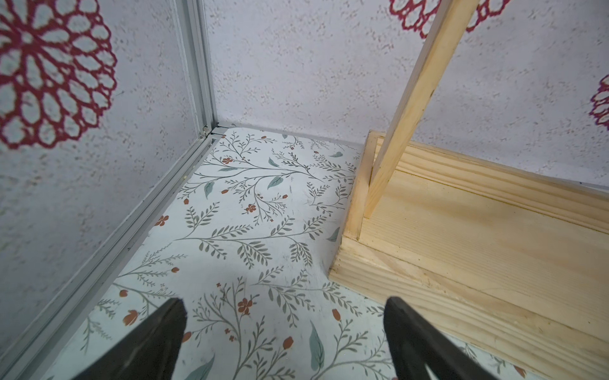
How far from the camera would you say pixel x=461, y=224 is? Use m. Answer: 0.277 m
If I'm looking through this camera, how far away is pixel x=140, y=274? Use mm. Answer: 208 mm
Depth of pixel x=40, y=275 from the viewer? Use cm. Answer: 21.8 cm
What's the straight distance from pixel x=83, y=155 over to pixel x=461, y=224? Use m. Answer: 0.466 m
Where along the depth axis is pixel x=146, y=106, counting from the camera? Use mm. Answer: 314 mm
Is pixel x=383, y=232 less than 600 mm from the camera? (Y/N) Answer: Y
